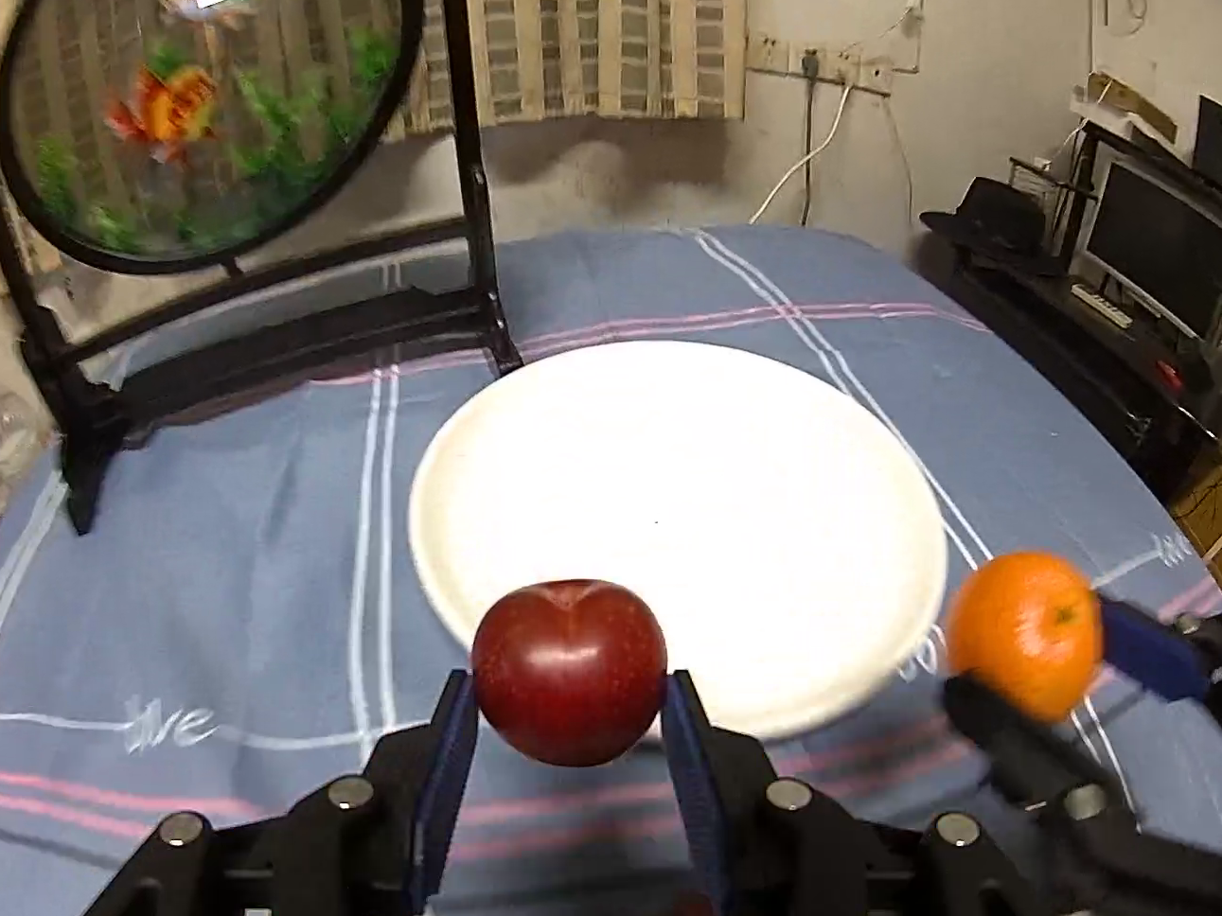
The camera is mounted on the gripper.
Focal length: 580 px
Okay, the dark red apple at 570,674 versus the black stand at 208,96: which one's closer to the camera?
The dark red apple is closer.

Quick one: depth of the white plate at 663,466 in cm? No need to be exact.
Estimated at 31cm.

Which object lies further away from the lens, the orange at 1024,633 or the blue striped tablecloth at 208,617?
The farther one is the blue striped tablecloth.

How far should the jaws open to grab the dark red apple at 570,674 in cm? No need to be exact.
4cm or so.

